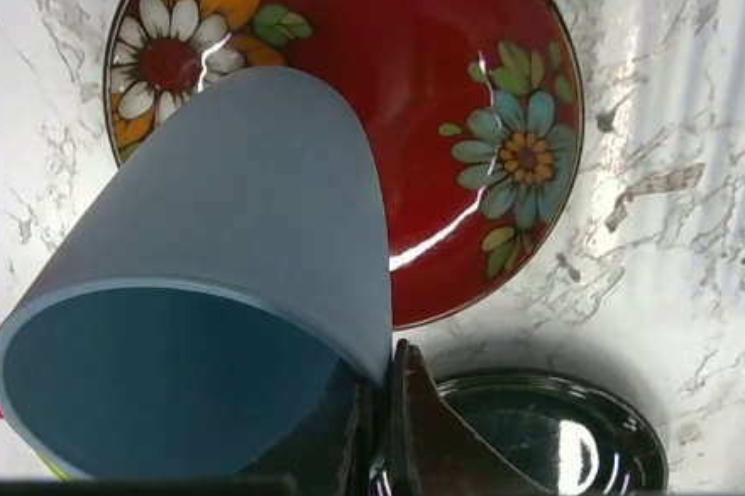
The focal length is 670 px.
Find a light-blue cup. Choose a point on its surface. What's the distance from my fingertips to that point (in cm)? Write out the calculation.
Where the fingertips would meet: pixel (384, 355), depth: about 14.9 cm
Light-blue cup: pixel (219, 286), depth: about 10.8 cm
Ahead = object depth - fingertip depth = 10.8 - 14.9 = -4.1 cm
Right of the fingertips: about -2.6 cm
Down from the fingertips: about -1.6 cm
Distance = sqrt(ahead^2 + right^2 + down^2) = sqrt((-4.1)^2 + (-2.6)^2 + (-1.6)^2) = 5.1 cm
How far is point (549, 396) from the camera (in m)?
0.285
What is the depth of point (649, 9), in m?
0.211
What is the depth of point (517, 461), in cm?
32.3
